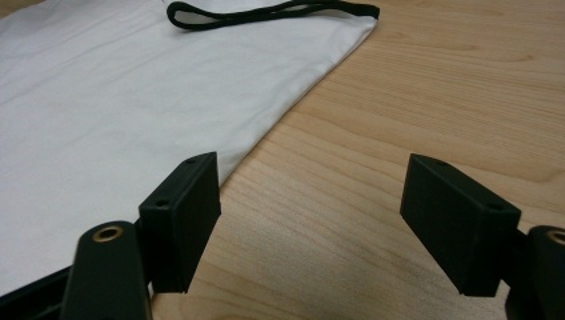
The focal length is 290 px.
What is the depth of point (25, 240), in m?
0.131
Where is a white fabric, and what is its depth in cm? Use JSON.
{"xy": [132, 94], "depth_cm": 19.5}
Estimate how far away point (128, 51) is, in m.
0.232
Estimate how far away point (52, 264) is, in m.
0.122
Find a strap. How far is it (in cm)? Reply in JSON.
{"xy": [189, 16], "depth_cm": 25.4}
